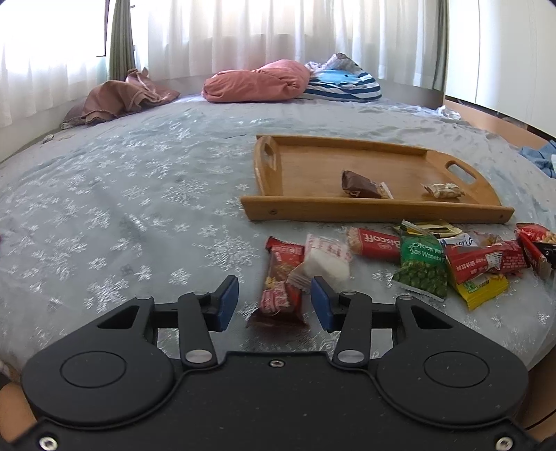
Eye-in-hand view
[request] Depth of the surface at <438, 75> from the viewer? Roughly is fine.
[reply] 144 cm.
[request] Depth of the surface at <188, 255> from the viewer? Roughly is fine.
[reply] 20 cm.
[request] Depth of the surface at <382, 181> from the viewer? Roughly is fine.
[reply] 34 cm.
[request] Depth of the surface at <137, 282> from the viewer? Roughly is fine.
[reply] 18 cm.
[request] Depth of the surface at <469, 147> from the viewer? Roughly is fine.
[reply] 63 cm.
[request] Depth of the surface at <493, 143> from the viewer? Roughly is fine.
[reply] 74 cm.
